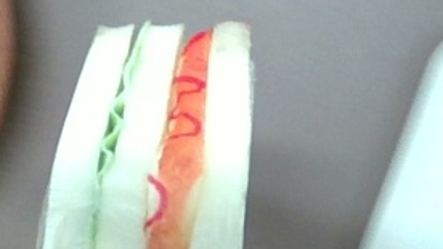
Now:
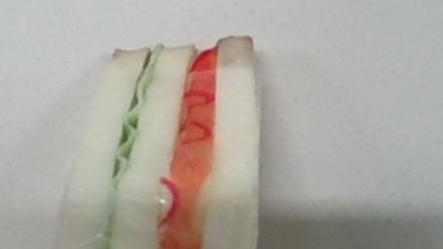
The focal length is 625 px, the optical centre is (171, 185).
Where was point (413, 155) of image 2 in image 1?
out of view
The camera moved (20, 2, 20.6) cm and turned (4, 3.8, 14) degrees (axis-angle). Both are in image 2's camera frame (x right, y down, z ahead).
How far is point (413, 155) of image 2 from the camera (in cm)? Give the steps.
In image 1: out of view, so can't triangulate
Depth ≈ 20.6 cm
